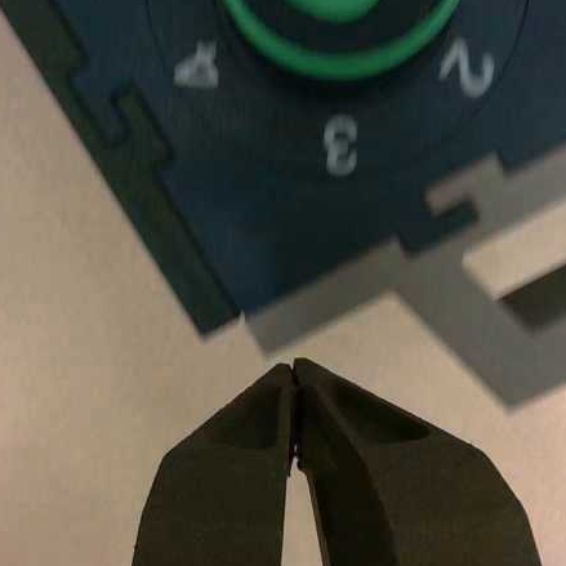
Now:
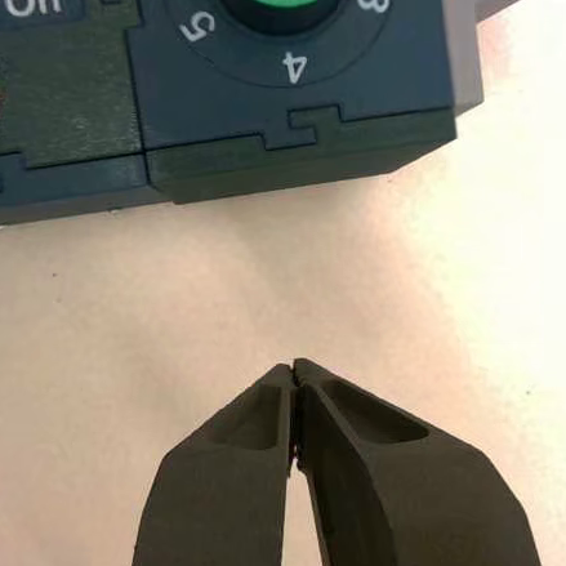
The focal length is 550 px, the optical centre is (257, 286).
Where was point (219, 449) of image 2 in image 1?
on the gripper
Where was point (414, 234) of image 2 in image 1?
out of view
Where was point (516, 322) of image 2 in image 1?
out of view
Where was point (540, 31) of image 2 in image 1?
out of view
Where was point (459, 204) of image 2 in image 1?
out of view
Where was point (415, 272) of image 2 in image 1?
out of view
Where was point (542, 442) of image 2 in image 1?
out of view
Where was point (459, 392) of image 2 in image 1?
out of view
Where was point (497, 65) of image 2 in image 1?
out of view
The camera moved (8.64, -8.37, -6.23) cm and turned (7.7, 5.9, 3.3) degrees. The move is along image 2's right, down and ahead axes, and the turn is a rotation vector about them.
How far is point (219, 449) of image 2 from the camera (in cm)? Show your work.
In image 1: it moves with the camera, so can't triangulate
Depth ≈ 8.6 cm
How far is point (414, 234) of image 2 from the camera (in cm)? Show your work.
In image 1: out of view, so can't triangulate
Depth ≈ 26.4 cm
